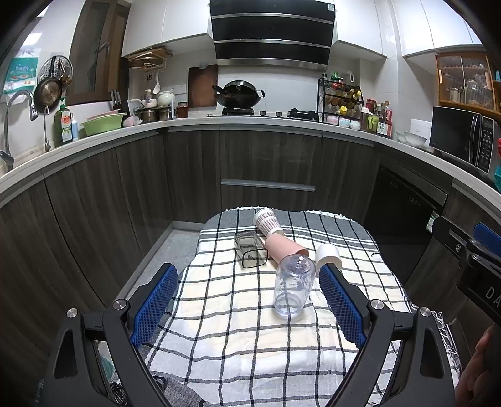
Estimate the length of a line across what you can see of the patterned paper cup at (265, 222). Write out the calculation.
Actual size ≈ 6.9 cm
Endpoints: (256, 228), (276, 217)
Size in pixels = √((276 − 256)² + (228 − 217)²) = 23 px
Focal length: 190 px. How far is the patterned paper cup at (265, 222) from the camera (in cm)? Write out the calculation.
Depth = focal length × actual size / size in pixels = 190 × 6.9 / 23 = 57.0 cm
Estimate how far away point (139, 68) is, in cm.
110.9
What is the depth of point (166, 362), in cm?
23.4
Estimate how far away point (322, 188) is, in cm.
115.6
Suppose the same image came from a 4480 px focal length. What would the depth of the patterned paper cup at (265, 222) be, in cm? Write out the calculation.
Depth = focal length × actual size / size in pixels = 4480 × 6.9 / 23 = 1344.0 cm
